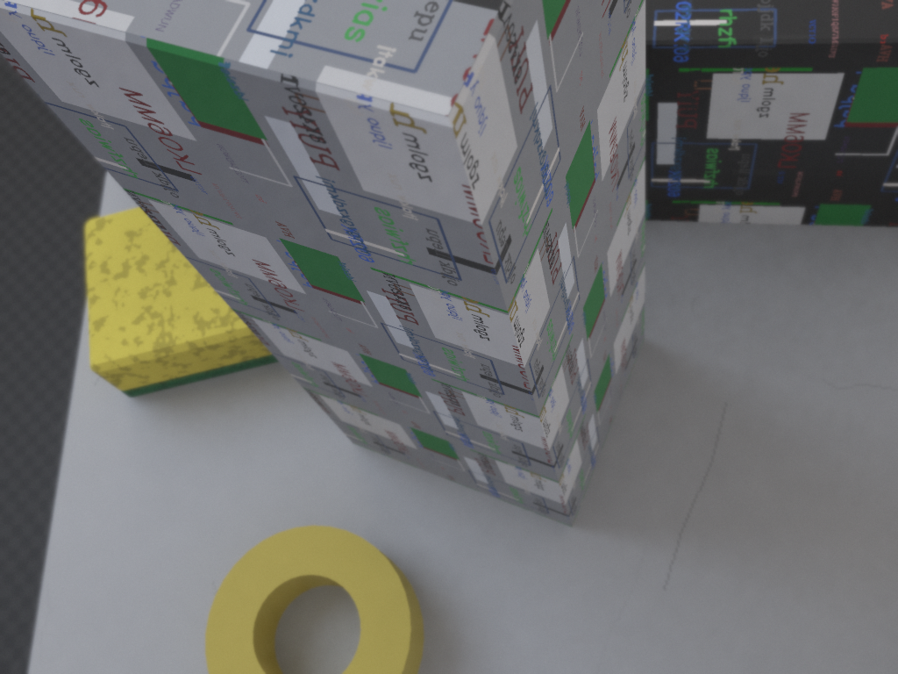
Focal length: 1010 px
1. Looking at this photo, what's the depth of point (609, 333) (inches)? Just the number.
10.1
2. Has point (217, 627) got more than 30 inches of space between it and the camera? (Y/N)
N
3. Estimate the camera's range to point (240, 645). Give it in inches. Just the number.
11.4
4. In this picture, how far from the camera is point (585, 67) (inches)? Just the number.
6.2
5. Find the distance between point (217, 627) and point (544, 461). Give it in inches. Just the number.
4.6
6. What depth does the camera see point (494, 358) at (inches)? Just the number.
7.2
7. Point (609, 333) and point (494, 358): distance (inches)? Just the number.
3.2
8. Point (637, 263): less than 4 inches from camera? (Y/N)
N
